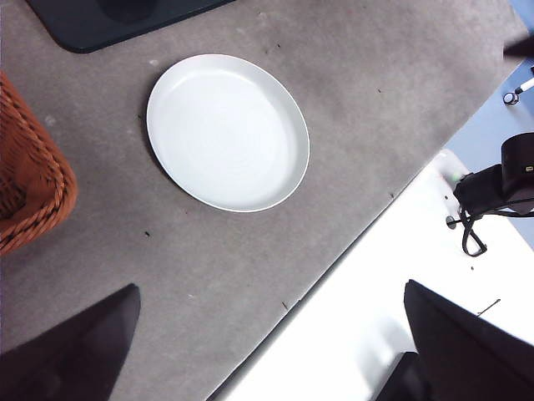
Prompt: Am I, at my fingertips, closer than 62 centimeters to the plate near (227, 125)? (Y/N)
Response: Y

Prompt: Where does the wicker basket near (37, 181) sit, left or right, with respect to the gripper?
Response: Left for the wicker basket near (37, 181).

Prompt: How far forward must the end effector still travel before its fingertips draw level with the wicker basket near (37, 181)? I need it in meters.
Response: Approx. 0.177 meters.

